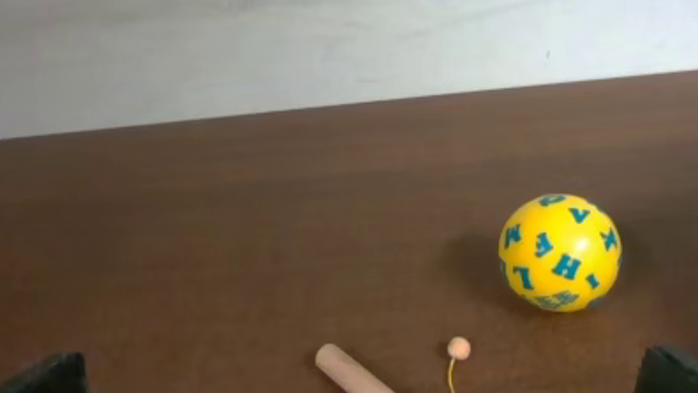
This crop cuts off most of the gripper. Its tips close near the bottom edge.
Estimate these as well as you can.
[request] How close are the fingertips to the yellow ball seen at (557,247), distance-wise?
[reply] 22.5 cm
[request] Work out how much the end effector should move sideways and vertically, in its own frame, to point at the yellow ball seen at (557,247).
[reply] right by 9.8 cm, down by 9.3 cm
